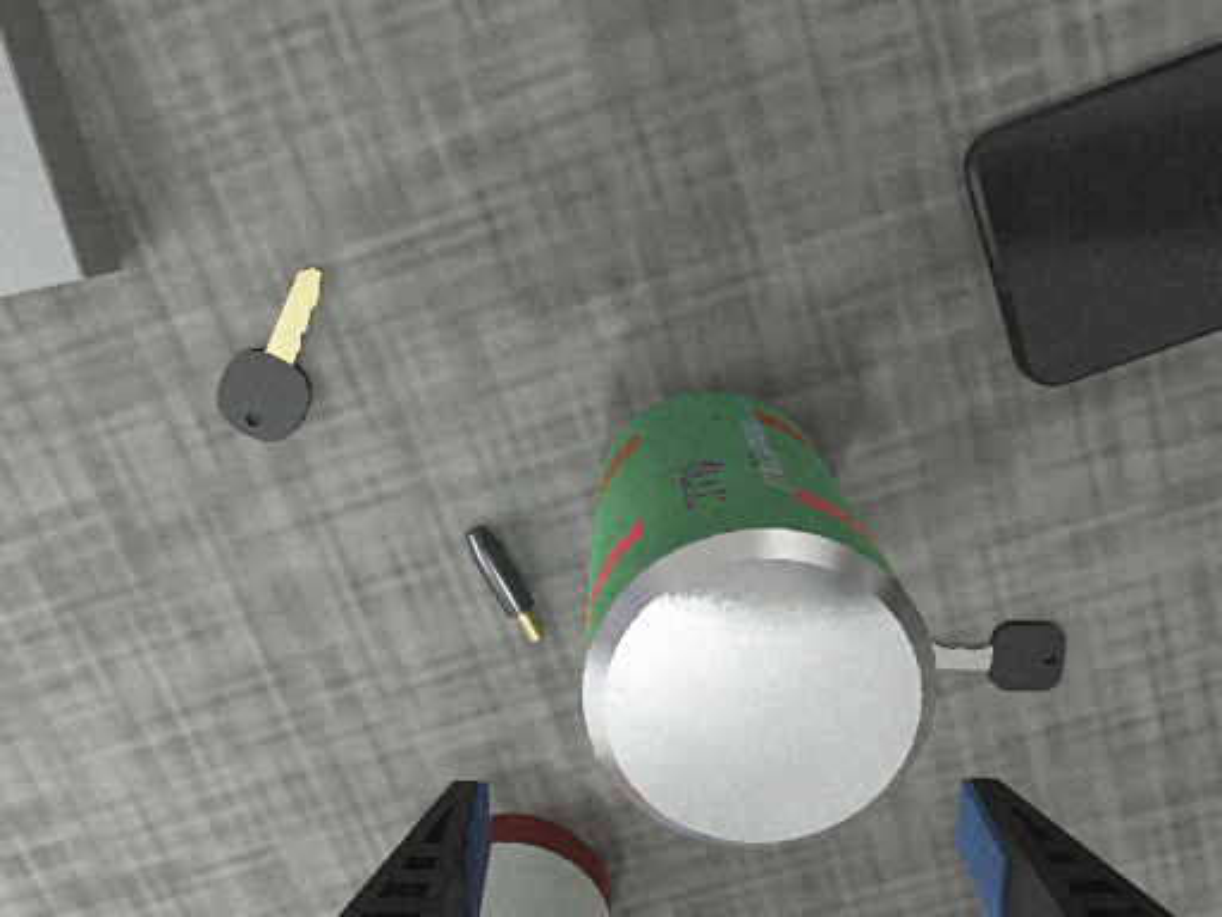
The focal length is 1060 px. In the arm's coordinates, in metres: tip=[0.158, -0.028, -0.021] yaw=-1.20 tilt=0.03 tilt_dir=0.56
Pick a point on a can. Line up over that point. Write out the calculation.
Can: at (745, 631)
Spot straight below the gripper: (703, 681)
Error right in the picture ≈ 0.007 m
Error up in the picture ≈ 0.010 m
Picture right, in the arm's axes = (cos(yaw), sin(yaw)) = (cos(-1.20), sin(-1.20)) = (0.362, -0.932)
Picture up, in the arm's axes = (-sin(yaw), cos(yaw)) = (0.932, 0.362)
Move = error right × picture right + error up × picture up = 0.007 × (0.362, -0.932) + 0.010 × (0.932, 0.362) = (0.012, -0.003) m
New position = tip + move = (0.158, -0.028) + (0.012, -0.003) = (0.170, -0.031) m
Length of the move = √(0.012² + (-0.003)²) = 0.012 m
Lined up already (within 0.02 m)? 0.012 < 0.02, so yes
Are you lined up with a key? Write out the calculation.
Key: at (1013, 655)
Spot straight below the gripper: (703, 681)
Error right in the picture ≈ 0.103 m
Error up in the picture ≈ -0.055 m (as if seen from straight overhead; perspective puts the point's pixel above the landing spot)
Picture right, in the arm's axes = (cos(yaw), sin(yaw)) = (cos(-1.20), sin(-1.20)) = (0.362, -0.932)
Picture up, in the arm's axes = (-sin(yaw), cos(yaw)) = (0.932, 0.362)
Move = error right × picture right + error up × picture up = 0.103 × (0.362, -0.932) + (-0.055) × (0.932, 0.362) = (-0.014, -0.116) m
New position = tip + move = (0.158, -0.028) + (-0.014, -0.116) = (0.144, -0.144) m
Length of the move = √((-0.014)² + (-0.116)²) = 0.117 m
Lined up (within 0.02 m)? 0.117 ≥ 0.02, so no
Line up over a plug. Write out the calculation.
Plug: at (504, 581)
Spot straight below the gripper: (703, 681)
Error right in the picture ≈ -0.049 m
Error up in the picture ≈ -0.027 m (as if seen from straight overhead; perspective puts the point's pixel above the landing spot)
Picture right, in the arm's axes = (cos(yaw), sin(yaw)) = (cos(-1.20), sin(-1.20)) = (0.362, -0.932)
Picture up, in the arm's axes = (-sin(yaw), cos(yaw)) = (0.932, 0.362)
Move = error right × picture right + error up × picture up = -0.049 × (0.362, -0.932) + (-0.027) × (0.932, 0.362) = (-0.043, 0.036) m
New position = tip + move = (0.158, -0.028) + (-0.043, 0.036) = (0.115, 0.008) m
Length of the move = √((-0.043)² + 0.036²) = 0.056 m
Lined up already (within 0.02 m)? 0.056 ≥ 0.02, so no
